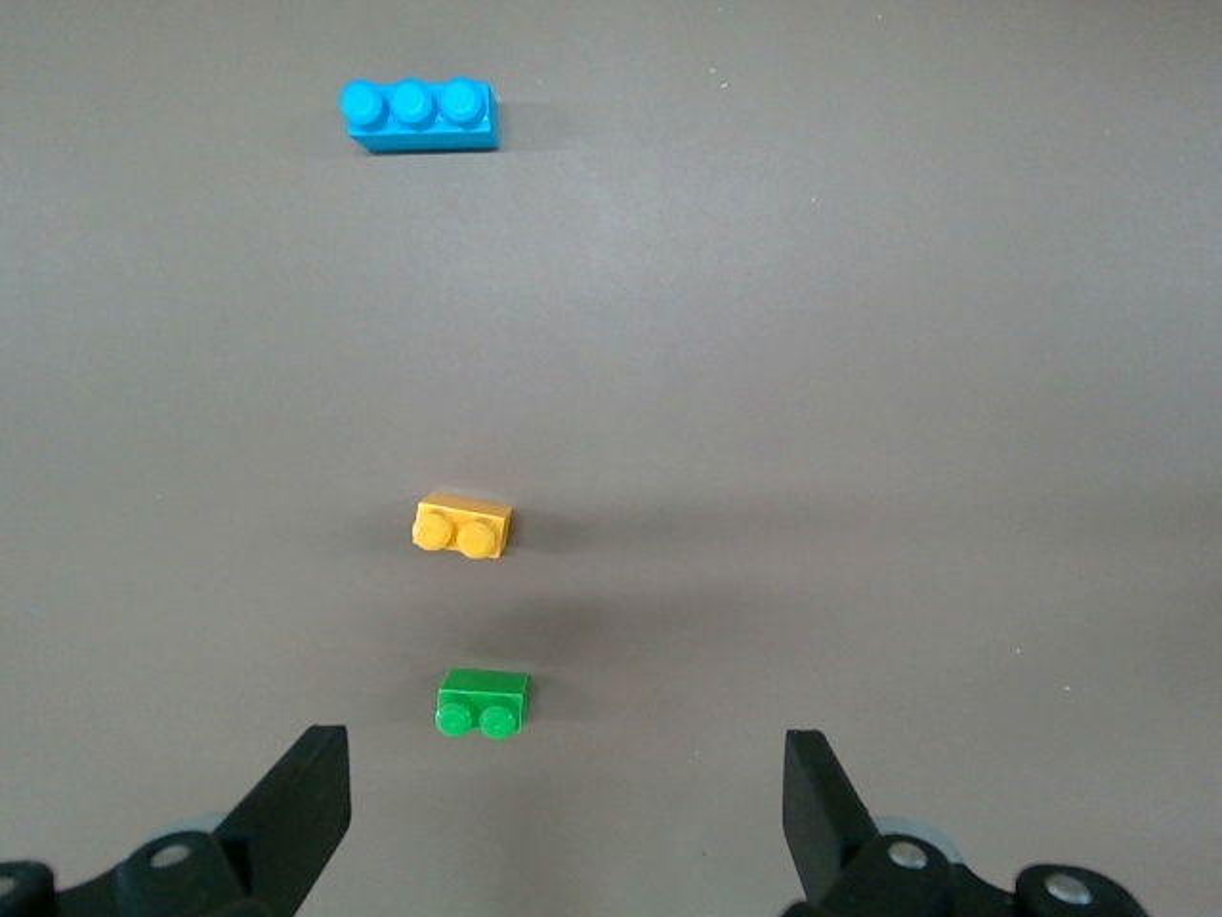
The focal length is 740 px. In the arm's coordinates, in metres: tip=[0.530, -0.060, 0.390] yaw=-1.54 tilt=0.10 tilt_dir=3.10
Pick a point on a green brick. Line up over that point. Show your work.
Green brick: pixel (482, 702)
Going straight down, the gripper lands at: (606, 451)
Error right in the picture ~ -0.096 m
Error up in the picture ~ -0.178 m
Picture right, in the arm's axes = (cos(yaw), sin(yaw)) = (cos(-1.54), sin(-1.54)) = (0.031, -1.000)
Picture up, in the arm's axes = (-sin(yaw), cos(yaw)) = (1.000, 0.031)
Move = error right * picture right + error up * picture up = -0.096 * (0.031, -1.000) + (-0.178) * (1.000, 0.031) = (-0.181, 0.090) m
New position = tip + move = (0.530, -0.060) + (-0.181, 0.090) = (0.349, 0.030) m
Length of the move = sqrt((-0.181)**2 + 0.090**2) = 0.202 m
Lined up before moving (within 0.02 m)? 0.202 >= 0.02, so no
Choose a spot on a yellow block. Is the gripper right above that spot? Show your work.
Yellow block: pixel (464, 530)
Going straight down, the gripper lands at: (606, 451)
Error right in the picture ~ -0.098 m
Error up in the picture ~ -0.044 m
Picture right, in the arm's axes = (cos(yaw), sin(yaw)) = (cos(-1.54), sin(-1.54)) = (0.031, -1.000)
Picture up, in the arm's axes = (-sin(yaw), cos(yaw)) = (1.000, 0.031)
Move = error right * picture right + error up * picture up = -0.098 * (0.031, -1.000) + (-0.044) * (1.000, 0.031) = (-0.047, 0.097) m
New position = tip + move = (0.530, -0.060) + (-0.047, 0.097) = (0.483, 0.037) m
Length of the move = sqrt((-0.047)**2 + 0.097**2) = 0.108 m
Lined up (within 0.02 m)? 0.108 >= 0.02, so no
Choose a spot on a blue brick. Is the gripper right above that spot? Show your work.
Blue brick: pixel (419, 111)
Going straight down, the gripper lands at: (606, 451)
Error right in the picture ~ -0.115 m
Error up in the picture ~ 0.231 m
Picture right, in the arm's axes = (cos(yaw), sin(yaw)) = (cos(-1.54), sin(-1.54)) = (0.031, -1.000)
Picture up, in the arm's axes = (-sin(yaw), cos(yaw)) = (1.000, 0.031)
Move = error right * picture right + error up * picture up = -0.115 * (0.031, -1.000) + 0.231 * (1.000, 0.031) = (0.227, 0.122) m
New position = tip + move = (0.530, -0.060) + (0.227, 0.122) = (0.757, 0.062) m
Length of the move = sqrt(0.227**2 + 0.122**2) = 0.258 m
Lined up (within 0.02 m)? 0.258 >= 0.02, so no
